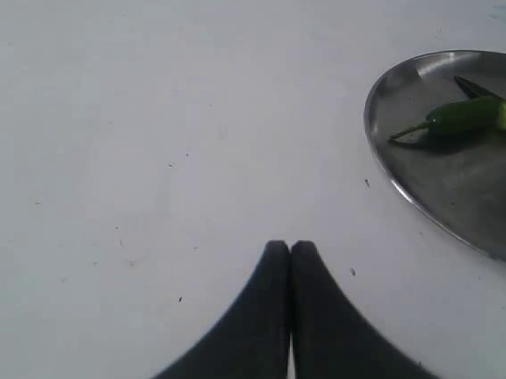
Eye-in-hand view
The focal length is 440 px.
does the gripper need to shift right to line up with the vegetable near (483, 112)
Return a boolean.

True

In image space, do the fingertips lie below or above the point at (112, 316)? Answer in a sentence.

The fingertips appear above the point at (112, 316) in the picture.

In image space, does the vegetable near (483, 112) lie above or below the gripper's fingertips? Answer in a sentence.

In the camera image, the vegetable near (483, 112) is above the gripper's fingertips.

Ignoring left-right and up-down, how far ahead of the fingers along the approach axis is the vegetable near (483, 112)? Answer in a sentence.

The forward offset of the vegetable near (483, 112) from the gripper's fingertips along the approach axis is 0.247 m.

